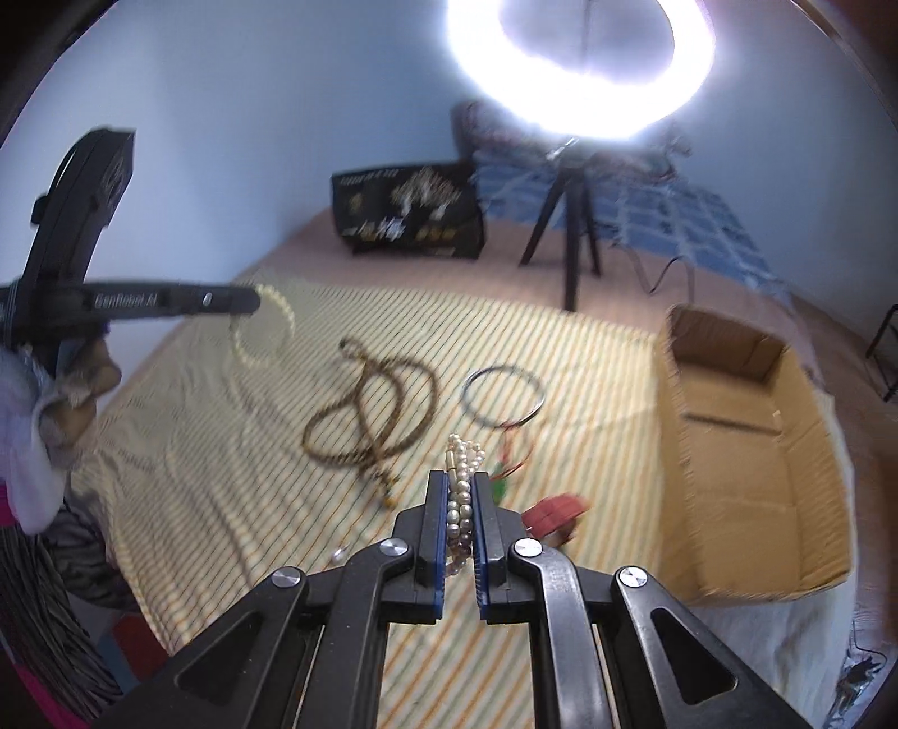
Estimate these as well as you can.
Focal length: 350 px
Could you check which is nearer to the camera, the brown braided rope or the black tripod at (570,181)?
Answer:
the brown braided rope
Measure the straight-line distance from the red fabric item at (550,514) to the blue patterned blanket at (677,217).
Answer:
around 903 mm
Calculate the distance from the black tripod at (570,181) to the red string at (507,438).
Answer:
around 289 mm
